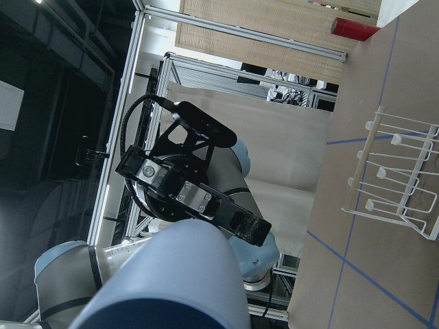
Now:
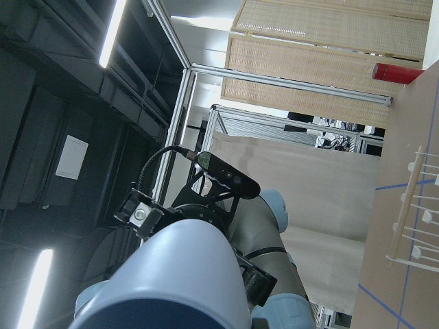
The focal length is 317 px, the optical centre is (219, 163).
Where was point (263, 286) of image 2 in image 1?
moved
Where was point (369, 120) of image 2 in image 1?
[322, 75]
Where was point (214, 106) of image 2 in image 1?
[168, 54]
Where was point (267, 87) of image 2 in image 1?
[224, 36]
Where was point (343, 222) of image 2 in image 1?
[293, 173]
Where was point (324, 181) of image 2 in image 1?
[277, 134]
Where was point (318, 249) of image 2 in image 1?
[270, 199]
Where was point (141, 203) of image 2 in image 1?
moved
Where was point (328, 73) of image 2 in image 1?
[286, 24]
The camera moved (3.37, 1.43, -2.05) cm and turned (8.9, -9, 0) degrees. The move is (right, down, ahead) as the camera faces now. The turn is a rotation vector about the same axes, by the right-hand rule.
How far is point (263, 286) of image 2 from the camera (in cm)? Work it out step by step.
Same point in image 1: it moved, so can't triangulate
Depth ~ 26.5 cm
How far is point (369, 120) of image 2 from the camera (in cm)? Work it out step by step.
Same point in image 1: (322, 75)
Lens distortion: small
Corrected for the turn = (322, 75) rotated by (-8.9, 9, 0) degrees = (376, 122)
Parallax in x = 376 - 369 = 7 px, too small to triangulate
Depth ~ 180.1 cm
